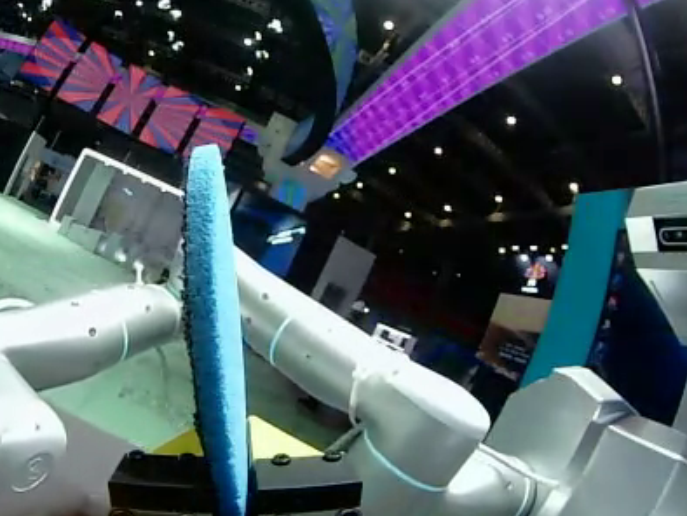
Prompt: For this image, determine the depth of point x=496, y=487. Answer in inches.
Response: Roughly 14.6 inches from the viewpoint.

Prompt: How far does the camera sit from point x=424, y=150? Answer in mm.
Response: 6606 millimeters or so.

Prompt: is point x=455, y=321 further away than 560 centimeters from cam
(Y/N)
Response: Y

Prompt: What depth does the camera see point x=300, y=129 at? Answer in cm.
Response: Approximately 676.6 centimeters.

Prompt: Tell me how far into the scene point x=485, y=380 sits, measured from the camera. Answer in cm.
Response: It's roughly 496.5 centimeters from the lens.

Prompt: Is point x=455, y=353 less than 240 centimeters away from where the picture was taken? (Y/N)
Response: N

